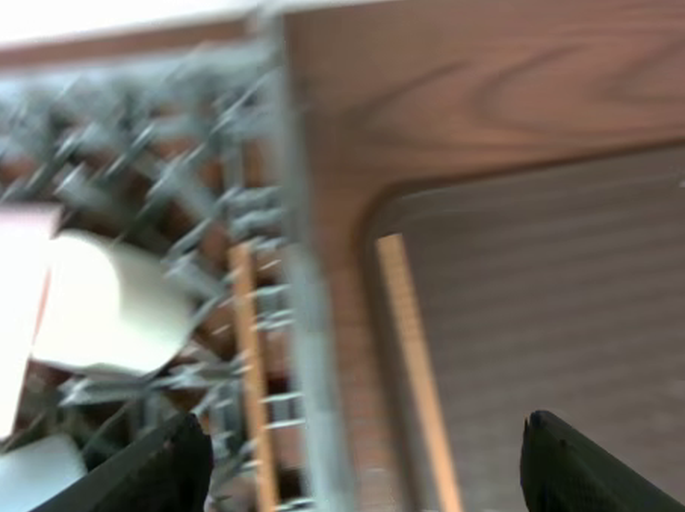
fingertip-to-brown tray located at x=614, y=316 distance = 287 mm
